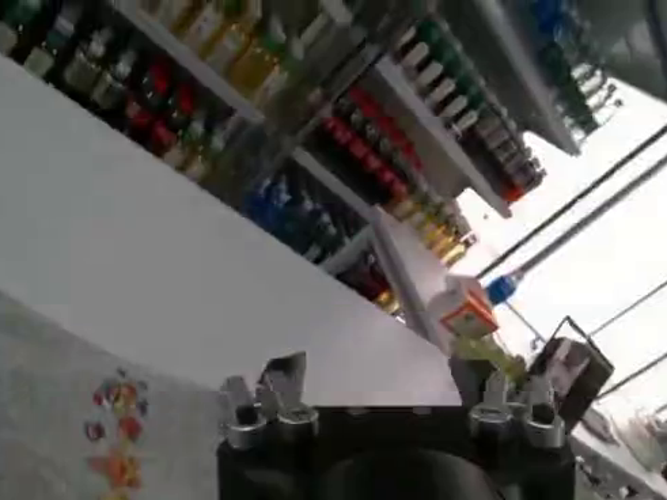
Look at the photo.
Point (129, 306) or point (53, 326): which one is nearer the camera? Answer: point (53, 326)
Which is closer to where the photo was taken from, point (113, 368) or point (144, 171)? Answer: point (113, 368)
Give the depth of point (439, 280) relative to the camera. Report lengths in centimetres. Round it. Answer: about 133 centimetres
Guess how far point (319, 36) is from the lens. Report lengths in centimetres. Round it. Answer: about 152 centimetres
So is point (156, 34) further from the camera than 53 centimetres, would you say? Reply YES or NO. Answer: YES
